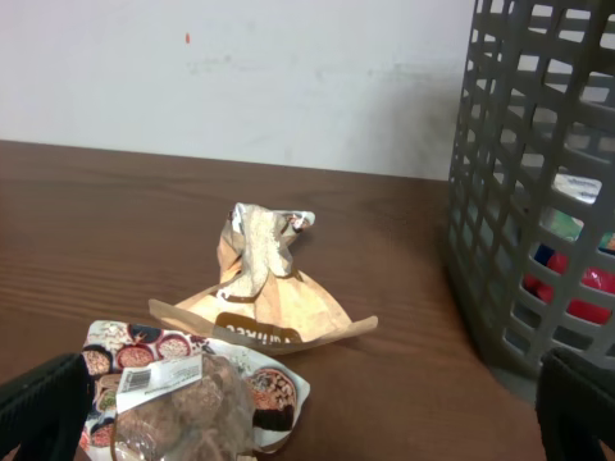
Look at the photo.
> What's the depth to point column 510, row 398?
around 302 millimeters
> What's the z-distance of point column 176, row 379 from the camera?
around 236 millimeters
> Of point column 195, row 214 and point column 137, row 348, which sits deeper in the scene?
point column 195, row 214
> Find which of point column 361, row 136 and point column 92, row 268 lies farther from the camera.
point column 361, row 136
